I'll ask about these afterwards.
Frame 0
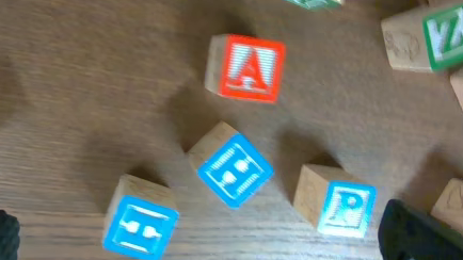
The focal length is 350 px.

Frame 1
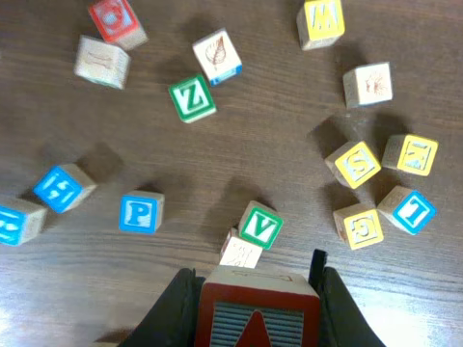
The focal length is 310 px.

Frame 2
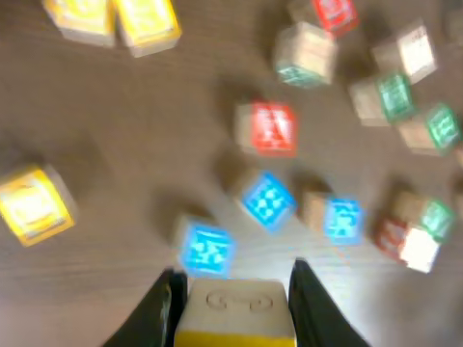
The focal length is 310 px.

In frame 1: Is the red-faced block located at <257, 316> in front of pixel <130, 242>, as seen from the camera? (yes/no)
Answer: yes
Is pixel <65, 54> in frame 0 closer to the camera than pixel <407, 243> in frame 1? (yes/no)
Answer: yes
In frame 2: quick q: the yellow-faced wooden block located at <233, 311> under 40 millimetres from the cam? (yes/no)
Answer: no
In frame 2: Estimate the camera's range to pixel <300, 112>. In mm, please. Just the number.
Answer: 262
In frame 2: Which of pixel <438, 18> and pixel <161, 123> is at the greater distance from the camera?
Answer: pixel <438, 18>
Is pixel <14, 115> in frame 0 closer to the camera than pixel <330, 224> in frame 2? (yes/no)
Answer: yes
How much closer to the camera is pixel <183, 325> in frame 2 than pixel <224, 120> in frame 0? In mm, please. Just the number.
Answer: 130
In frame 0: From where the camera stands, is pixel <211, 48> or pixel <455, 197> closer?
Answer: pixel <211, 48>
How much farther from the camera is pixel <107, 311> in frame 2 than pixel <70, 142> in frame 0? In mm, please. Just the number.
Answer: 48
